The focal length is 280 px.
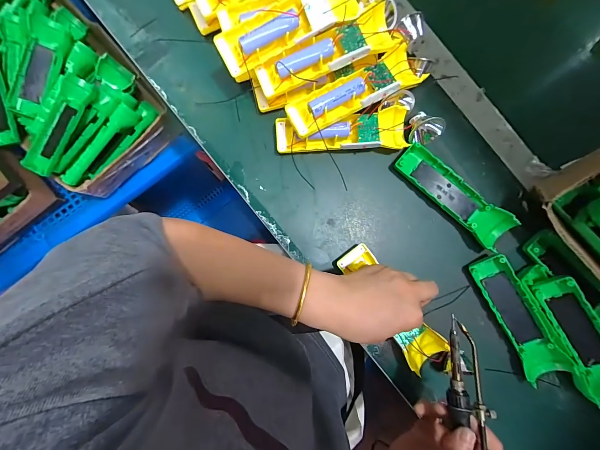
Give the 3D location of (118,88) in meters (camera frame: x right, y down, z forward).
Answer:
(-0.314, -0.236, 0.484)

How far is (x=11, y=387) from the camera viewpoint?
0.343 ft

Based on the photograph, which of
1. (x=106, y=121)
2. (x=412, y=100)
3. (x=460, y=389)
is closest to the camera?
(x=460, y=389)

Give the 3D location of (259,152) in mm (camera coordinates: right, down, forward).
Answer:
(-51, -94, 360)

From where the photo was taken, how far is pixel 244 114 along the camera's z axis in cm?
36.1

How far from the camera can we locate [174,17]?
0.363m

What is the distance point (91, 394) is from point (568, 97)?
71.1cm

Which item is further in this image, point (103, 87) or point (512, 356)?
point (103, 87)

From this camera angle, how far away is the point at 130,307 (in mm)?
178

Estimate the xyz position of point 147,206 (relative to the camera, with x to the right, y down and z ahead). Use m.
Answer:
(-0.533, -0.065, 0.977)

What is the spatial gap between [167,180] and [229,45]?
0.773 meters

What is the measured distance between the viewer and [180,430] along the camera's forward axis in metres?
0.142

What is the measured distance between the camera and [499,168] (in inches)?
14.76

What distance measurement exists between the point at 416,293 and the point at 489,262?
153mm

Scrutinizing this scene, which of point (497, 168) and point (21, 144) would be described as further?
point (21, 144)

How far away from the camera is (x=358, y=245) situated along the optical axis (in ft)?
1.150

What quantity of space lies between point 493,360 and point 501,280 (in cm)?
11.0

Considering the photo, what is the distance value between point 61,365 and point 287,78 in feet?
1.049

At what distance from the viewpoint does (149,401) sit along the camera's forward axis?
5.50 inches

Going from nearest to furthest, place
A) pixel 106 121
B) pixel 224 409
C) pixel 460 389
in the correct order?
1. pixel 224 409
2. pixel 460 389
3. pixel 106 121

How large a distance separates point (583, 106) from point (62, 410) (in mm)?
699

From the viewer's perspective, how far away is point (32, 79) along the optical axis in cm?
46.0

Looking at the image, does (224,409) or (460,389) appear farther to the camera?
(460,389)
